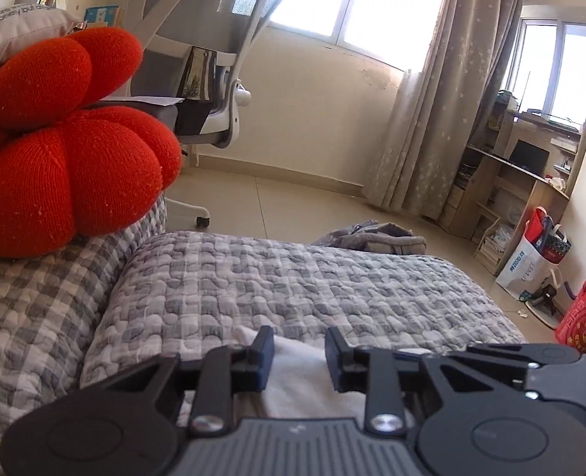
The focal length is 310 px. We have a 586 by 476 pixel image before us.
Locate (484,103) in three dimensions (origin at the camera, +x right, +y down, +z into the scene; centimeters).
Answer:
(158.7, -117.0, 201.4)

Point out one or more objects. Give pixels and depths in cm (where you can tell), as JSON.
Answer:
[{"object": "office chair", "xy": [219, 81], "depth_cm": 86.7}, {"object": "grey checked quilt", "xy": [300, 277], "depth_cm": 33.7}, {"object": "red knitted cushion", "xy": [64, 146], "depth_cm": 24.3}, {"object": "white garment", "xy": [300, 387]}]

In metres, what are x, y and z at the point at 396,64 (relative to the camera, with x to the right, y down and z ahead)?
(0.761, -1.307, 1.920)

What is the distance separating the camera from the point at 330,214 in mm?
1805

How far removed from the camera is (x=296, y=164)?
85.44 inches

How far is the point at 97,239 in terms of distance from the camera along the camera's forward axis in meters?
0.326

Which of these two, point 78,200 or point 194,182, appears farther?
point 194,182

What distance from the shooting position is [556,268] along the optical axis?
1304mm

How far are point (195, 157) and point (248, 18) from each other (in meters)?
1.188

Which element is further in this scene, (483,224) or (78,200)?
(483,224)

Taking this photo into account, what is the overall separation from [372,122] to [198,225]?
152.8 centimetres

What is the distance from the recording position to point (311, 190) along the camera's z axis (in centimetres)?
216.1

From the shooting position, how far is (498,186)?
79.02 inches

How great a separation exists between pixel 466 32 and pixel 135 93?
2.227 meters

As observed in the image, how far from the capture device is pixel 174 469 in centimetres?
4.1

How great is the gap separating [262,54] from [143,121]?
177.3cm

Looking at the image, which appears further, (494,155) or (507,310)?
(494,155)

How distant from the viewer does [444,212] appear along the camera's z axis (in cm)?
224.4
